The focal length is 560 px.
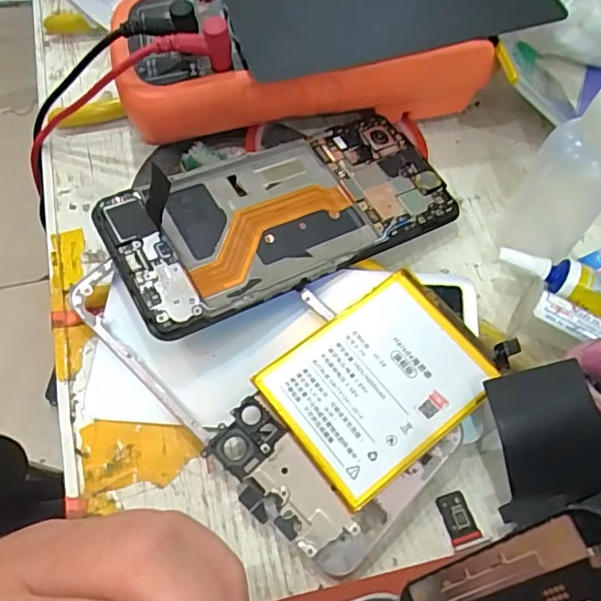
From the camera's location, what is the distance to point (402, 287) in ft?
0.75

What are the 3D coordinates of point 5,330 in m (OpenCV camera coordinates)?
(-0.585, 0.060, 1.119)

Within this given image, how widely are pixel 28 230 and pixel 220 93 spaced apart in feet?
3.67

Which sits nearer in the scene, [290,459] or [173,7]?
[290,459]

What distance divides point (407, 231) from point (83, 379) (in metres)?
0.15

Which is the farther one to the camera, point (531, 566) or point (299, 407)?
point (299, 407)

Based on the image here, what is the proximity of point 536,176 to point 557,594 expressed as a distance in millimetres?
170

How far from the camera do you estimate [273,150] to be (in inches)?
10.44

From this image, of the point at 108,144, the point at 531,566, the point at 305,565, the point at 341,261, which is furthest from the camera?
the point at 108,144

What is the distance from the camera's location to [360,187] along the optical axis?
26.2 centimetres

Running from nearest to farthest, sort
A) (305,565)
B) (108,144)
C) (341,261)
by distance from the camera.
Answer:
(305,565) < (341,261) < (108,144)

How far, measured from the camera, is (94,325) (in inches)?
9.15

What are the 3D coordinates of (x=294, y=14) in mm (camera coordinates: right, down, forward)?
(-3, -143, 281)

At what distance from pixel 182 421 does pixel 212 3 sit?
20.1cm

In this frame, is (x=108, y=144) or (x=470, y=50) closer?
(x=470, y=50)

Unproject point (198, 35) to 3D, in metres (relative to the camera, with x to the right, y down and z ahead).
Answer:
(-0.045, -0.116, 0.247)

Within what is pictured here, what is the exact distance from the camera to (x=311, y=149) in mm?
270

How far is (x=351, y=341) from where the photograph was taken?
21.9 centimetres

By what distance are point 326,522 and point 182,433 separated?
6.4 cm

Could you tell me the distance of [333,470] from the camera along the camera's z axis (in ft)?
0.65

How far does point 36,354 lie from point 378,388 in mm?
1042

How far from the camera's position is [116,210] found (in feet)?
0.77

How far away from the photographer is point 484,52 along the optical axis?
0.871 ft
